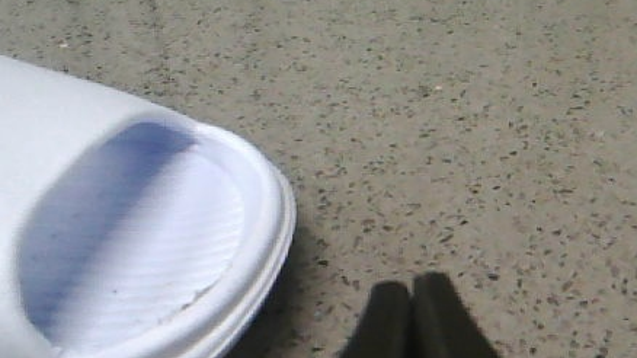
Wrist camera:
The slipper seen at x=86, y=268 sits 3 in from the gripper's fingertips.
